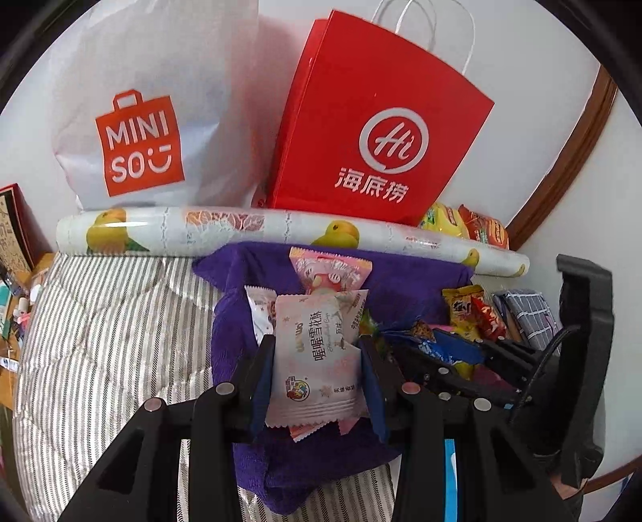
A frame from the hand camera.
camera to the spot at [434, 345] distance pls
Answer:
18.3 cm, roughly.
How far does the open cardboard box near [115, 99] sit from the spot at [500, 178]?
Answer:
I'd need a view that shows the open cardboard box, and this one doesn't.
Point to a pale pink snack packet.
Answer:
[317, 357]
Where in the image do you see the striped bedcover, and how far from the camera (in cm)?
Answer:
[112, 329], 16.7 cm
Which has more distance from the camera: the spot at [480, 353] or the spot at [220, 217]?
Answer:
The spot at [220, 217] is the farther one.
